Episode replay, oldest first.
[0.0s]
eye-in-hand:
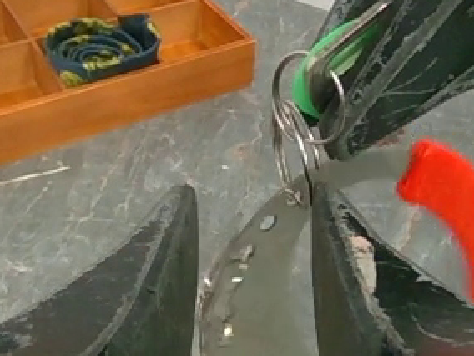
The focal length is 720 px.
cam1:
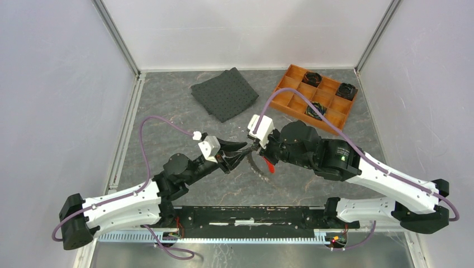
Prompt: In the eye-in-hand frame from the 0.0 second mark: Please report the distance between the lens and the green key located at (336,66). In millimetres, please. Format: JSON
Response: {"answer_mm": 130}

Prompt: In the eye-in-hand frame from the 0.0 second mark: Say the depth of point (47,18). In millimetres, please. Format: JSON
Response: {"answer_mm": 695}

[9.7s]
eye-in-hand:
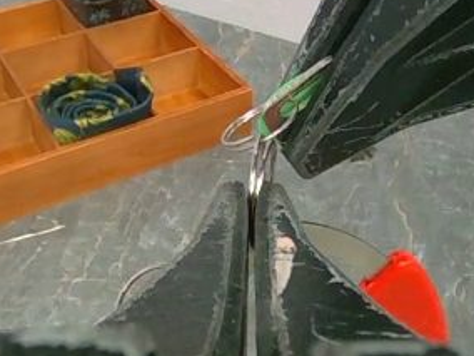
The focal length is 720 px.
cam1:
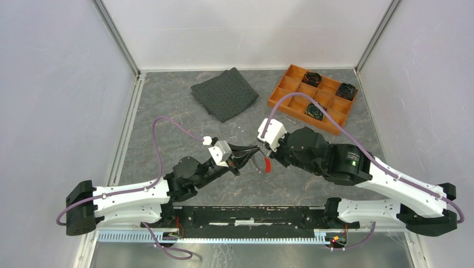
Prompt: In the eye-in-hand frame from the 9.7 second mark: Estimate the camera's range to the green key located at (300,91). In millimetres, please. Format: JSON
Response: {"answer_mm": 160}

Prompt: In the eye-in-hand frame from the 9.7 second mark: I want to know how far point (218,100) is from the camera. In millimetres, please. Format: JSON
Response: {"answer_mm": 613}

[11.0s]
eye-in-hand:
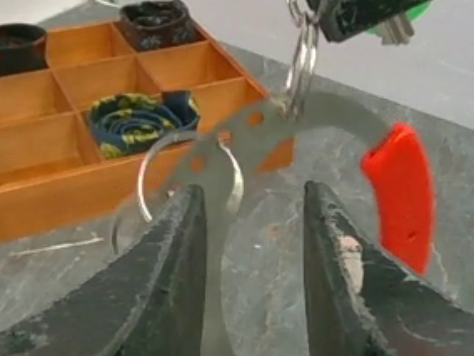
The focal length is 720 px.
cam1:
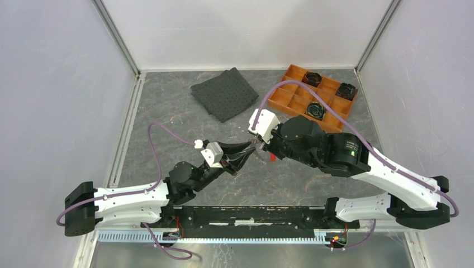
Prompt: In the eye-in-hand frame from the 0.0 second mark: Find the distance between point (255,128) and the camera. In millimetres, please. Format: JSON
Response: {"answer_mm": 619}

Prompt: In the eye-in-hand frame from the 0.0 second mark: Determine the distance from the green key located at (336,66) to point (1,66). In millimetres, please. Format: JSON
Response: {"answer_mm": 538}

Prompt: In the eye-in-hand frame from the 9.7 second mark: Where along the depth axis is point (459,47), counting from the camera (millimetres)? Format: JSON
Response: {"answer_mm": 149}

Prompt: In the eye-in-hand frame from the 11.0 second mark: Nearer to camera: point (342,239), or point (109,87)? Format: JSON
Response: {"answer": "point (342,239)"}

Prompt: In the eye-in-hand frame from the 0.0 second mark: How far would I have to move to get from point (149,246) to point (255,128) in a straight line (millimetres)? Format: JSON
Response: {"answer_mm": 515}

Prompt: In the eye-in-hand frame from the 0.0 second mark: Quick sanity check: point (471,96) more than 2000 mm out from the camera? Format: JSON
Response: {"answer": false}

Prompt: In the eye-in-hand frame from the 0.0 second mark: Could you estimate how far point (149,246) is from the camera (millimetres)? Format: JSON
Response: {"answer_mm": 107}

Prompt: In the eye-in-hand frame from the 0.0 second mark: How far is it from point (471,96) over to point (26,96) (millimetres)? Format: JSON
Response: {"answer_mm": 406}

